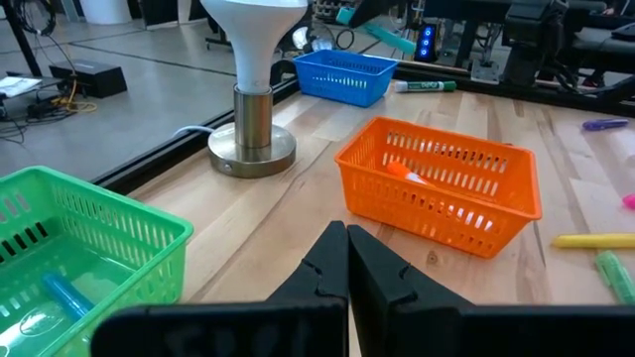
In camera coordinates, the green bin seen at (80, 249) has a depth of 24 cm.
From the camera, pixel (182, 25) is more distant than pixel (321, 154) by 474 cm.
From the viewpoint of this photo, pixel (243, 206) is 29 cm away.
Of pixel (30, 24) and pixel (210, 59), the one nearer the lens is pixel (30, 24).
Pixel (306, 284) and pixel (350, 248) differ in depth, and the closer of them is pixel (306, 284).
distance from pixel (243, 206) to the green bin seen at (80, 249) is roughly 13 cm
